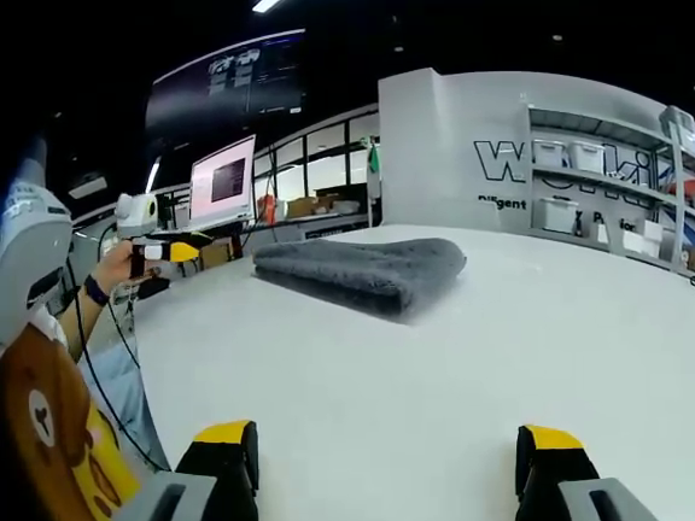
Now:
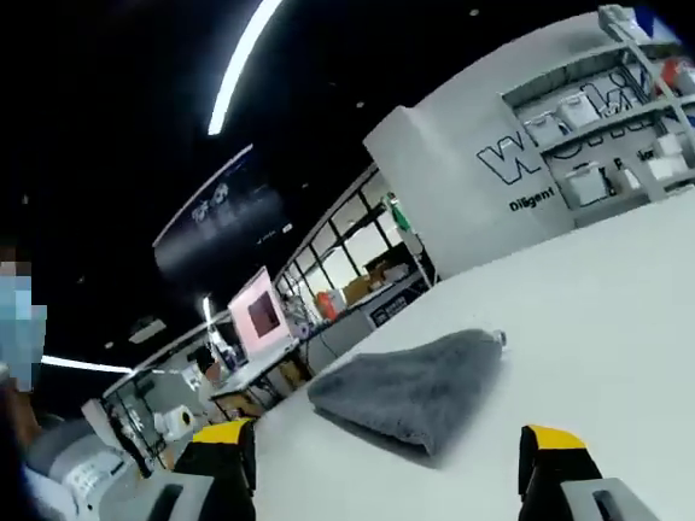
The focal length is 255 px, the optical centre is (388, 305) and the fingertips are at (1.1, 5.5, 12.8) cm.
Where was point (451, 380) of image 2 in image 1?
[426, 262]
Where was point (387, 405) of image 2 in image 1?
[356, 268]
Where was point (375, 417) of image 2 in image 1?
[343, 272]
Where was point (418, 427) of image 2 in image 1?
[395, 280]
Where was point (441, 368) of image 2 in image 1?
[413, 255]
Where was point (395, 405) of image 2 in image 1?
[364, 268]
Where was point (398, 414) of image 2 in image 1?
[370, 272]
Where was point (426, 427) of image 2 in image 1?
[404, 281]
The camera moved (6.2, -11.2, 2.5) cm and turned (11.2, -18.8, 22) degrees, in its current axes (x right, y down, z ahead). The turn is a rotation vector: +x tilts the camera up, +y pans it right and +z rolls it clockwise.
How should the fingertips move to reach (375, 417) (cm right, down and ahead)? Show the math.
Same point in image 1: (343, 272)
Lens distortion: too large to triangulate
Depth: about 29.0 cm
Right of the camera: about -1.5 cm
Down from the camera: about 13.8 cm
Offset = (right, down, depth) - fingertips = (-1.5, 13.8, 29.0) - (1.1, 5.5, 12.8) = (-2.6, 8.3, 16.2) cm
Between the fingers? no
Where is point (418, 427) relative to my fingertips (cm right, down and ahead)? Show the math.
Same point in image 1: (395, 280)
Lens distortion: too large to triangulate
Depth: about 23.0 cm
Right of the camera: about 2.9 cm
Down from the camera: about 12.1 cm
Offset = (right, down, depth) - fingertips = (2.9, 12.1, 23.0) - (1.1, 5.5, 12.8) = (1.8, 6.6, 10.2) cm
Between the fingers? no
